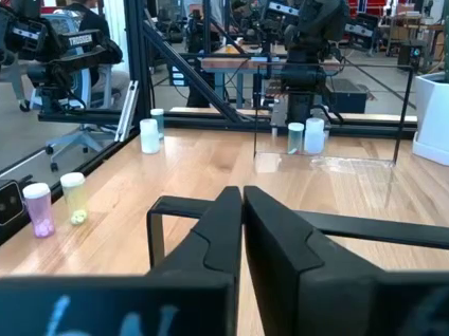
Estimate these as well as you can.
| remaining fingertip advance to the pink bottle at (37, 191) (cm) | 25.1 |
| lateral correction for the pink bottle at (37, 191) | left |
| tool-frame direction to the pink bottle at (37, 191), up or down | down |
